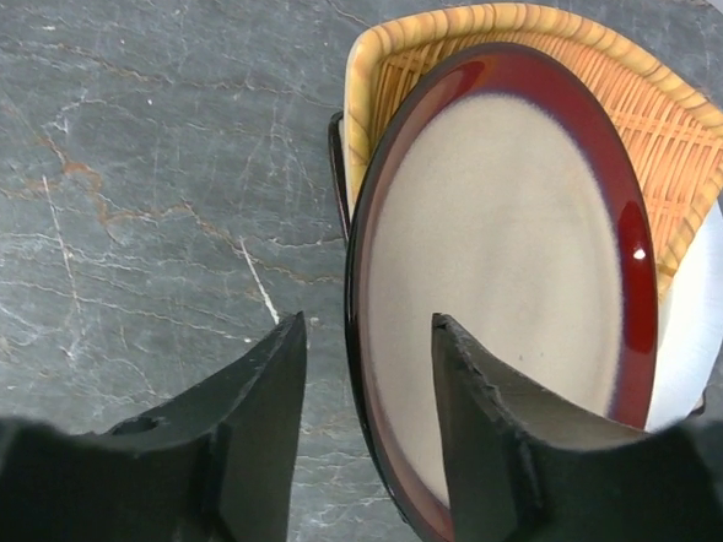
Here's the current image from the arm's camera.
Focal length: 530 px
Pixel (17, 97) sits 0.233 meters from the camera.
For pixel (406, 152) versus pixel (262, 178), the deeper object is pixel (262, 178).
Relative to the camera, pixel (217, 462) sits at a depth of 0.061 meters.
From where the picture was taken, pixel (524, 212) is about 0.219 meters away.
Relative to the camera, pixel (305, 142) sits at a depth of 0.270 meters.
